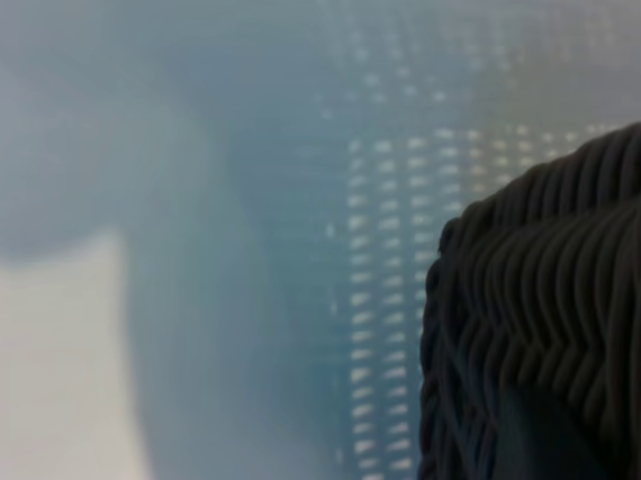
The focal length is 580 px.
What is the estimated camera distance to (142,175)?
164 millimetres

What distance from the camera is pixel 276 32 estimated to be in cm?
16.9

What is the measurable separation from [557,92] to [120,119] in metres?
0.135

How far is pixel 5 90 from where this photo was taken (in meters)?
0.155

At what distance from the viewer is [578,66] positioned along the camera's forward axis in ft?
0.619

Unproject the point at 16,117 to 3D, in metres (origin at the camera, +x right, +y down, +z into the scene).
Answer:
(-0.082, -0.033, 0.156)

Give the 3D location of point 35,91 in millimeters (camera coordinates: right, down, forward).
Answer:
(-77, -40, 157)

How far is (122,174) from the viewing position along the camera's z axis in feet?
0.532

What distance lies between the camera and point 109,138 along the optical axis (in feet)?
0.529

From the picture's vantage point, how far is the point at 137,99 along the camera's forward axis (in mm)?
162

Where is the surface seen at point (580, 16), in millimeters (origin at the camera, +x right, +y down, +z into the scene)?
(83, -71, 186)

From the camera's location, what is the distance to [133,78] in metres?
0.162

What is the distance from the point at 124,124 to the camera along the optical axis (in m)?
0.162
